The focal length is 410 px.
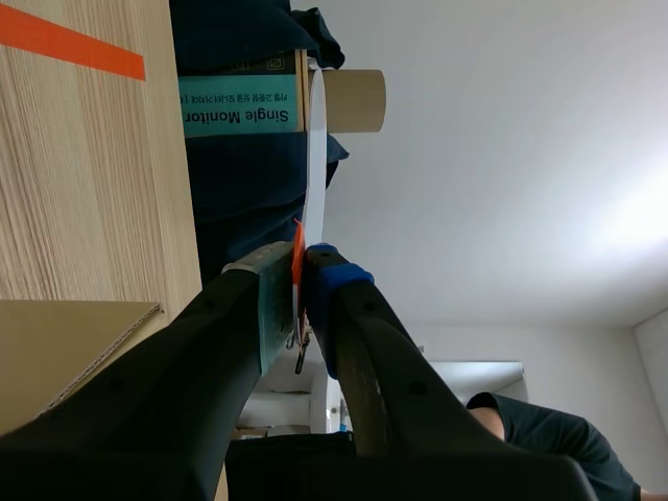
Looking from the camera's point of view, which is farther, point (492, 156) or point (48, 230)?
point (492, 156)

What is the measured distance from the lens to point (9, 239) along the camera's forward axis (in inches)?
8.17

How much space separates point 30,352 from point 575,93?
3.954ft

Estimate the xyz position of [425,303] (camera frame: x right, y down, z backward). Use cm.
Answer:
(46.1, 30.0, -222.5)

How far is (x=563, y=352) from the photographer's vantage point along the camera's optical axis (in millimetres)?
2370

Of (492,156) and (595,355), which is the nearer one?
(492,156)

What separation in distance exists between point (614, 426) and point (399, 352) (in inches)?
107.48

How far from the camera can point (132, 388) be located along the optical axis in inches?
2.44

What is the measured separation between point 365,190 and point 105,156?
3.802 feet

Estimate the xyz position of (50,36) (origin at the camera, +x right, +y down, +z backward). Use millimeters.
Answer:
(-169, -124, -235)

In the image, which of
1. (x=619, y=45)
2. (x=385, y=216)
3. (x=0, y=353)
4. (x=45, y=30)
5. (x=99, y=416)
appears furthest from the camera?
(x=385, y=216)

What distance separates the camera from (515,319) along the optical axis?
2.336 metres

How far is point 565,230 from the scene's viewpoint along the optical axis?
1544mm

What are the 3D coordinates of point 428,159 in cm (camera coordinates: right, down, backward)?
(26.9, -27.3, -125.3)

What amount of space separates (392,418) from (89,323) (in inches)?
5.06

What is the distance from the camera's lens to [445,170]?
129.9 cm

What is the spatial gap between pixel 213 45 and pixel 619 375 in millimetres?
2681

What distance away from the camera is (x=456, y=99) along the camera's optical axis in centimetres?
105.5

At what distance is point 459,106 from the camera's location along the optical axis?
1075 mm

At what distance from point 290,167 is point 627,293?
211.0 cm

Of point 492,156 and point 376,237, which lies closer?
point 492,156

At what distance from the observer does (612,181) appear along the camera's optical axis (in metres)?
1.284

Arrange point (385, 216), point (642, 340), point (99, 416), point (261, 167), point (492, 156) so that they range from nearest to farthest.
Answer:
point (99, 416) → point (261, 167) → point (492, 156) → point (385, 216) → point (642, 340)
